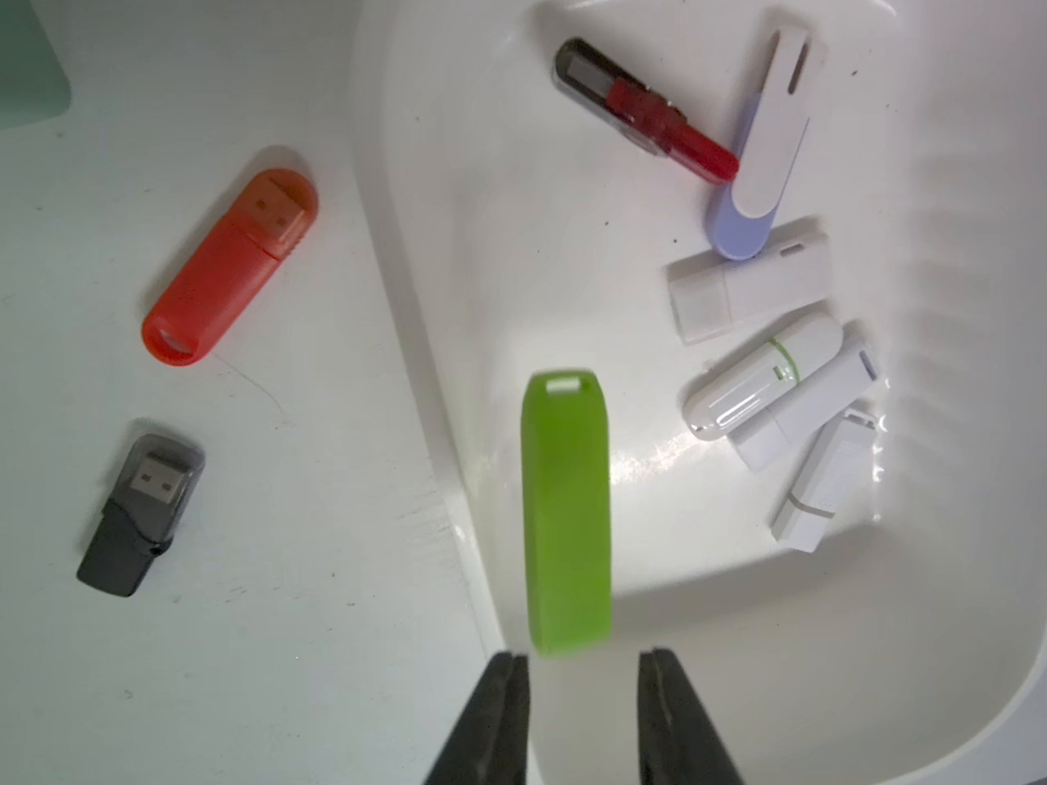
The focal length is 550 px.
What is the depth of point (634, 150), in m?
0.163
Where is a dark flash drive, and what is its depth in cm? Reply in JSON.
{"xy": [162, 468], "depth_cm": 16.8}
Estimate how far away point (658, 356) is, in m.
0.186
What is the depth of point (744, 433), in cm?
20.0
